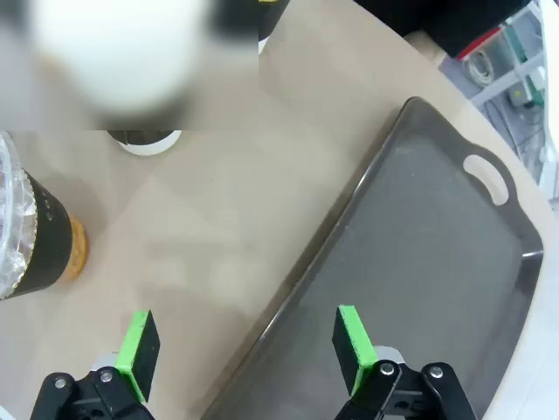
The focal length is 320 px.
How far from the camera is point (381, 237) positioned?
280 millimetres

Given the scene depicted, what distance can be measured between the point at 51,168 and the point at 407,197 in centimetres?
33.1

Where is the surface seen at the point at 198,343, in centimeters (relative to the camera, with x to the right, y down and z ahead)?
(-6.4, 9.8, 22.9)

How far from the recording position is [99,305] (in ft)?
0.700

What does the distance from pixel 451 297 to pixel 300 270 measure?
17.2 cm

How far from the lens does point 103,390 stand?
0.239ft

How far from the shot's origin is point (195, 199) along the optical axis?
246mm

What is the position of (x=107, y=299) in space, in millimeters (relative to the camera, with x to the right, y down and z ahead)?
(-134, 64, 216)

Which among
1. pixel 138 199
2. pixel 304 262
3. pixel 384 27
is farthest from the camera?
pixel 384 27

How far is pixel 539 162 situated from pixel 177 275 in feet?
8.645

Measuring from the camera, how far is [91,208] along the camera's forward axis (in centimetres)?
22.3

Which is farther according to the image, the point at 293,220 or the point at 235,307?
the point at 293,220

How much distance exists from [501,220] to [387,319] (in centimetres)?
21.4

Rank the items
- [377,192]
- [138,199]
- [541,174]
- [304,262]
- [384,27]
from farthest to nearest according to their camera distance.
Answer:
1. [541,174]
2. [384,27]
3. [377,192]
4. [304,262]
5. [138,199]

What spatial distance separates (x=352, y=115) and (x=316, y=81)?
4.9 cm

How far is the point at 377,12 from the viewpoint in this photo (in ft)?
1.370

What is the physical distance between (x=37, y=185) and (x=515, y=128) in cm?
271.9

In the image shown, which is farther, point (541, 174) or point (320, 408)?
point (541, 174)

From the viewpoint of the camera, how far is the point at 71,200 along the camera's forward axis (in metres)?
0.219

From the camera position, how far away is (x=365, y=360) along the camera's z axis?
9.5cm

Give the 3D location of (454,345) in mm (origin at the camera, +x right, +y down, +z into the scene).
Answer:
(189, 137, 287)

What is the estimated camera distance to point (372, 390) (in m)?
0.080

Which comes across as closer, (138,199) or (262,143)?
(138,199)
